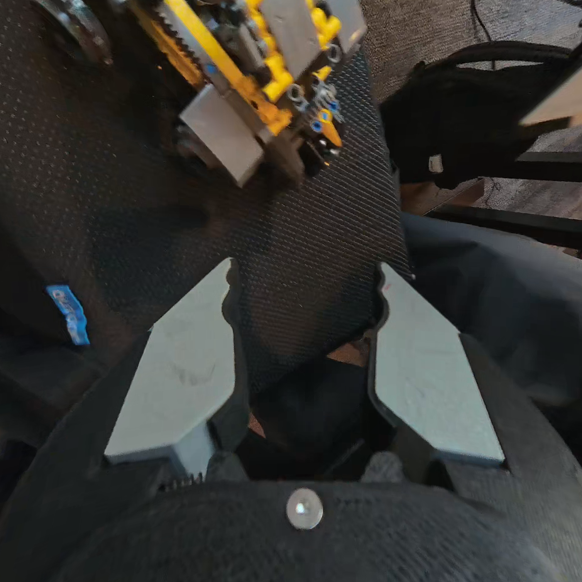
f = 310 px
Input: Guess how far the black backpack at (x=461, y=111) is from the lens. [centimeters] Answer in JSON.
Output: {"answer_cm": 70.3}
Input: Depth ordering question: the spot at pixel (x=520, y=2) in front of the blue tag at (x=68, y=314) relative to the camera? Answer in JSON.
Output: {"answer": false}
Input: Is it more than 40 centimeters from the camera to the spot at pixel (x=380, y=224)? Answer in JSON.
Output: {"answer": false}
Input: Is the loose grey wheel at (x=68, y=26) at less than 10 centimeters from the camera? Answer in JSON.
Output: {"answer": false}
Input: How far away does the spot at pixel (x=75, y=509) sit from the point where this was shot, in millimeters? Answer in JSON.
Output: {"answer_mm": 55}
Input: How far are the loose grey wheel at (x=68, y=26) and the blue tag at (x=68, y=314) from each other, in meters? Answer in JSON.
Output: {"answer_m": 0.149}
